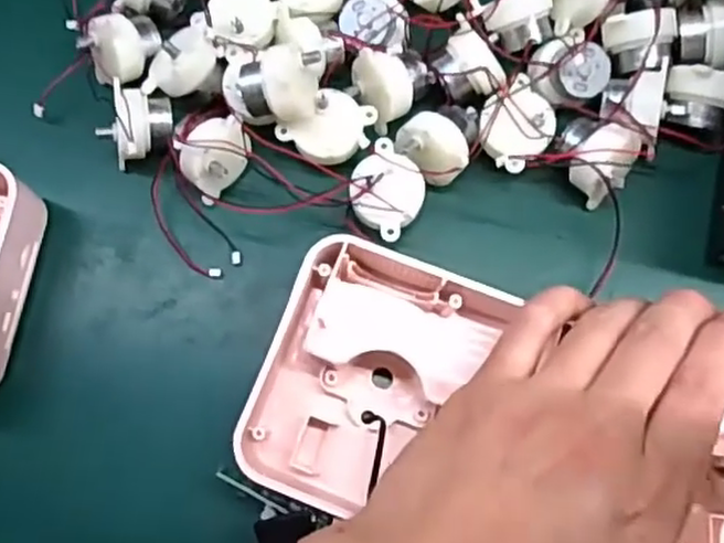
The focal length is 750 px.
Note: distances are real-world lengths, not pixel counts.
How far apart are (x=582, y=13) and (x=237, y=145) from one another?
0.544ft

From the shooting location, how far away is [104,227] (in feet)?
1.134

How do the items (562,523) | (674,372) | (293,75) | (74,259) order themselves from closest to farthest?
(562,523) < (674,372) < (293,75) < (74,259)

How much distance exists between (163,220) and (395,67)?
0.413 feet

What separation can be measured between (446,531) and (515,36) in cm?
21.8

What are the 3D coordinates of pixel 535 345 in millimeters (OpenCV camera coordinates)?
(60, 25, 272)

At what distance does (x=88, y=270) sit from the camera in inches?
13.41

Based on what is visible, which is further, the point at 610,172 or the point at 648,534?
the point at 610,172

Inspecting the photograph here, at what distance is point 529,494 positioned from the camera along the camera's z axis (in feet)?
0.790

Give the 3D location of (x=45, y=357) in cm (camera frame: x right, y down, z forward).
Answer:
(-14.3, 3.8, 33.6)

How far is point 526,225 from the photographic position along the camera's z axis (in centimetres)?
34.7

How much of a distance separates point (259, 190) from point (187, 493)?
13.9cm

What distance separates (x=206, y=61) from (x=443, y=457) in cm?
19.7

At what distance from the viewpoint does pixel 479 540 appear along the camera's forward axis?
0.779 ft

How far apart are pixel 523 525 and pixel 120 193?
228 mm

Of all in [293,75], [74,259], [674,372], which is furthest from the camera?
[74,259]

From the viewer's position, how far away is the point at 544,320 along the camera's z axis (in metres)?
0.277

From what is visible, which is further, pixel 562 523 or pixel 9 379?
pixel 9 379

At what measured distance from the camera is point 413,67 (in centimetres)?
33.9

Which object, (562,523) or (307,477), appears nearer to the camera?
(562,523)

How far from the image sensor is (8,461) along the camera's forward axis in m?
0.339

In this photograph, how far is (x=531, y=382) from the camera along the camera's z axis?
0.862ft

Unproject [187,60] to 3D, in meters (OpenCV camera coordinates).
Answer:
(-0.079, -0.095, 0.326)
